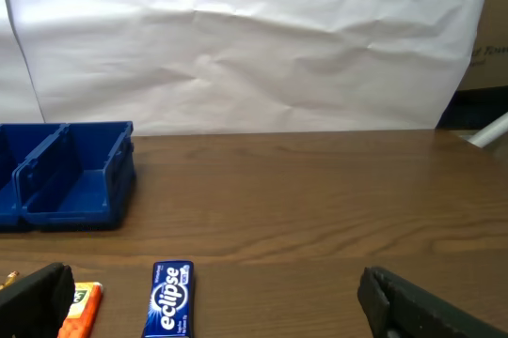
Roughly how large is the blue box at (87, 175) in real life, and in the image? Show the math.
True size ≈ 14.4 cm
Endpoints: (16, 177), (133, 174)
Size in pixels = √((133 - 16)² + (177 - 174)²) = 117 px
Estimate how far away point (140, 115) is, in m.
0.583
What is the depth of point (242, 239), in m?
0.359
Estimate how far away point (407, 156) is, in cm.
55.0
